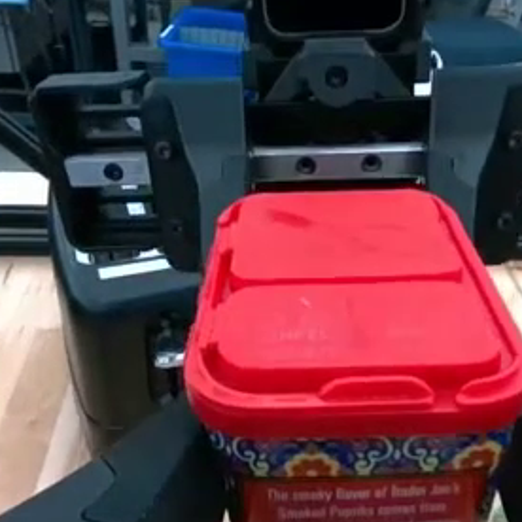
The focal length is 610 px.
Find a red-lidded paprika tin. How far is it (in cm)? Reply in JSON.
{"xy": [362, 367], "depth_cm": 7.6}
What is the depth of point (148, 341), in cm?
37.8
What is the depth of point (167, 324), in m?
0.374
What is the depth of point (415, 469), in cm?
8.1
